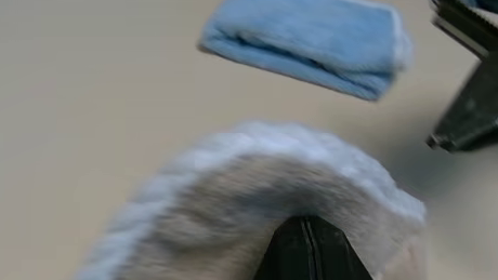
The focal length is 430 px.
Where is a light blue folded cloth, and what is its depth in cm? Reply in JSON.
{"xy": [309, 30], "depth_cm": 33.9}
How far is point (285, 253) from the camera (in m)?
0.092
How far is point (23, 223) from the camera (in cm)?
19.9
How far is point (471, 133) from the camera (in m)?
0.156
